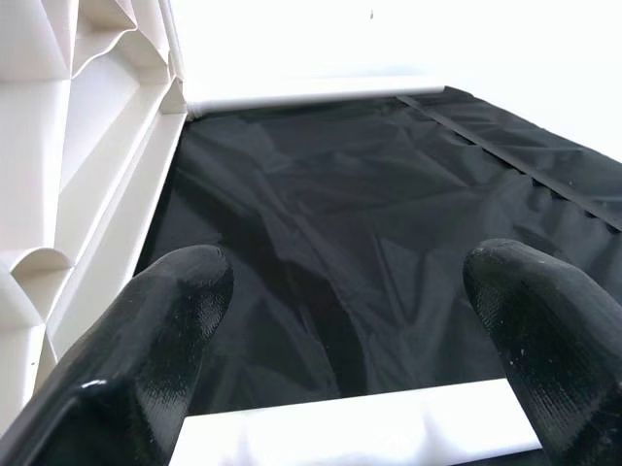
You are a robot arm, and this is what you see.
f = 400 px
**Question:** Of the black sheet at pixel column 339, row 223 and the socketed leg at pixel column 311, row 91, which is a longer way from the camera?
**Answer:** The socketed leg is farther.

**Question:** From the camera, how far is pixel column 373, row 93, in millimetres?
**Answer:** Close to 582mm.

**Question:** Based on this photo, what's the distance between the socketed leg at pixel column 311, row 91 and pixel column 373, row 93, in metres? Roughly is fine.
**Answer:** Roughly 0.09m in a straight line.

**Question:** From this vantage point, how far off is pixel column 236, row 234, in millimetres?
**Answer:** Maybe 336mm.

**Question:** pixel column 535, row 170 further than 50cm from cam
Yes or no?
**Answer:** No.

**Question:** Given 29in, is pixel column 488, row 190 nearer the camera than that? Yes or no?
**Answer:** Yes.

